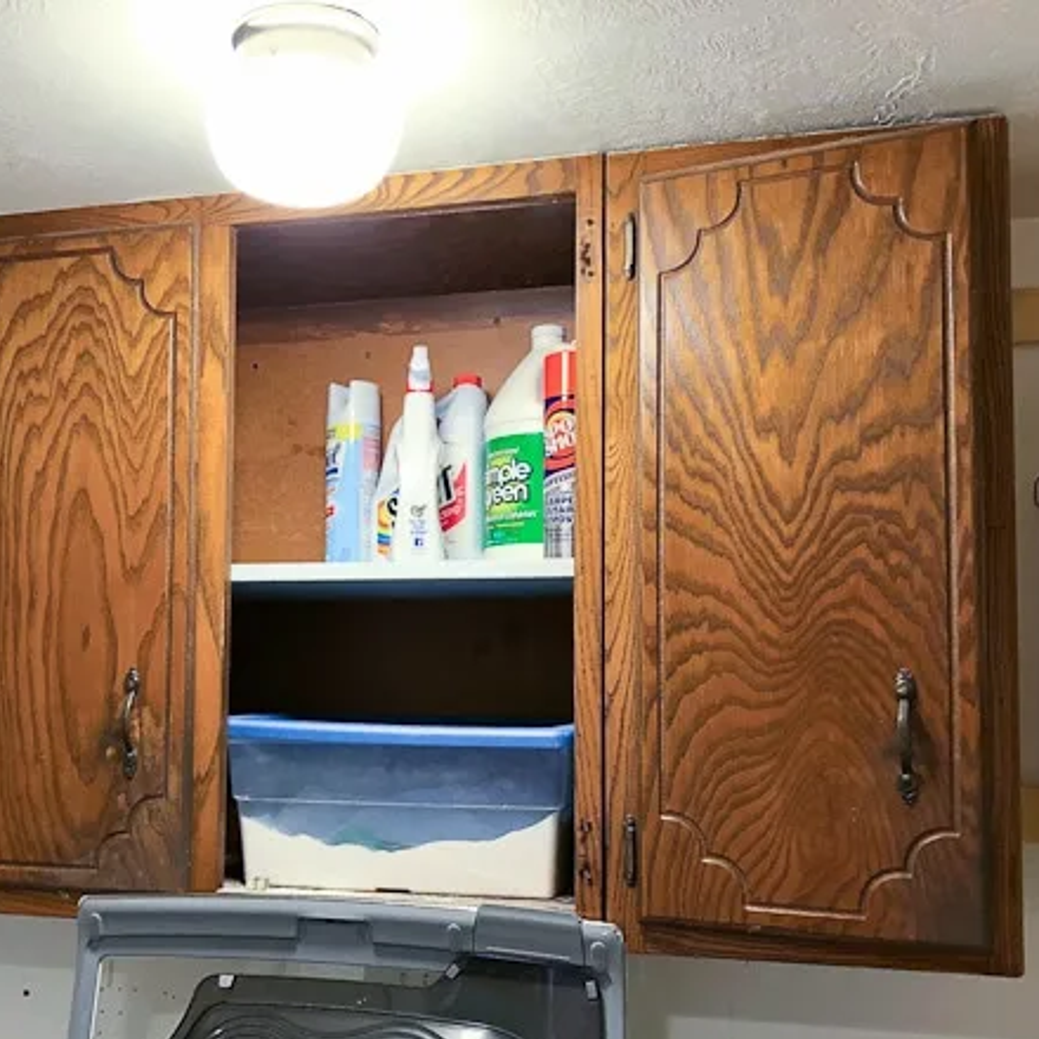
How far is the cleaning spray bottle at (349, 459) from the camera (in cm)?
146.7
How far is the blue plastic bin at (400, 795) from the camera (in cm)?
130.0
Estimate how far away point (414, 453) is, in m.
1.409
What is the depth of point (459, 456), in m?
1.417
